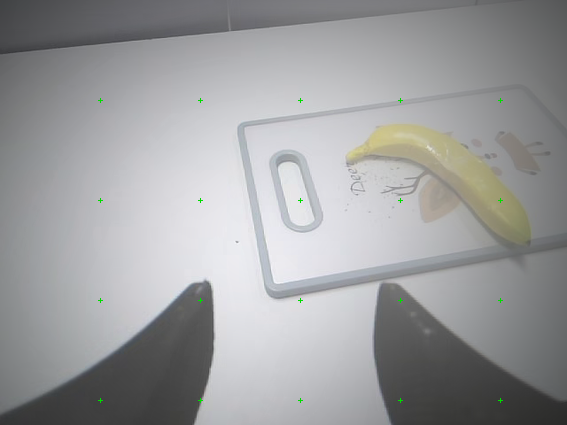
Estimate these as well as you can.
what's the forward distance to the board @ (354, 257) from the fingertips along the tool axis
24.7 centimeters
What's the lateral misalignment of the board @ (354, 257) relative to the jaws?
Right by 5.8 centimeters
